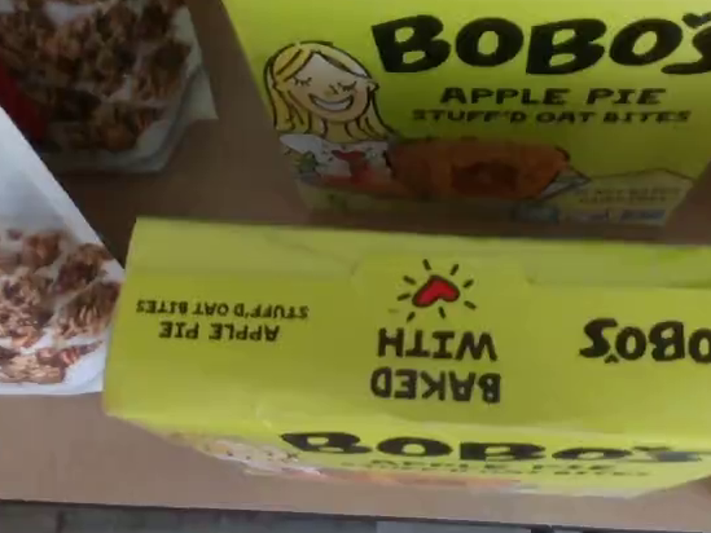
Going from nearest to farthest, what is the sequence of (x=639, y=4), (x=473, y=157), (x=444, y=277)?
(x=444, y=277), (x=639, y=4), (x=473, y=157)

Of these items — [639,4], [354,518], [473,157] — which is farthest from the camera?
[354,518]

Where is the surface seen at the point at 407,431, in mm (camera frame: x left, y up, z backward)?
(-12, -37, -176)

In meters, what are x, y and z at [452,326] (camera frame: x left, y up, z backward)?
(-0.022, -0.014, -0.176)

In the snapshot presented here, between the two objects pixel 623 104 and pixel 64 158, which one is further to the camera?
pixel 64 158

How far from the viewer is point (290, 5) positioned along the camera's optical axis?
214 mm

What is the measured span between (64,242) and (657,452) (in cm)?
18.6

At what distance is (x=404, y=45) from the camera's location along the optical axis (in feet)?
0.742

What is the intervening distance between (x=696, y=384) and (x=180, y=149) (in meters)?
0.266

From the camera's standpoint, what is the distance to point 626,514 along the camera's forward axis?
30.2 cm

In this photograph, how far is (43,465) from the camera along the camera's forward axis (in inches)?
13.13

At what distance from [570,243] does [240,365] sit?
8.2 cm

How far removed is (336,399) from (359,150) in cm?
13.3

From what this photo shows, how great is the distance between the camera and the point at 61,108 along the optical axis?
1.030 ft

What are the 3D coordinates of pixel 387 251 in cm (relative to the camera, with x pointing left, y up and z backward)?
(-0.8, 0.4, -18.3)

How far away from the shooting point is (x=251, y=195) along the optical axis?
1.169 ft

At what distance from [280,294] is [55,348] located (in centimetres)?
14.8

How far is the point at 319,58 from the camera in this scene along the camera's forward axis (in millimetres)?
235

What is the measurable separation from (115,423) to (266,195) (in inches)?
4.68

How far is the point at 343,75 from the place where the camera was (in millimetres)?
242

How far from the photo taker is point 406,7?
21.1 centimetres

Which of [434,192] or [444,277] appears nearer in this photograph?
[444,277]

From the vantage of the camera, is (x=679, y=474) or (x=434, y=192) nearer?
(x=679, y=474)
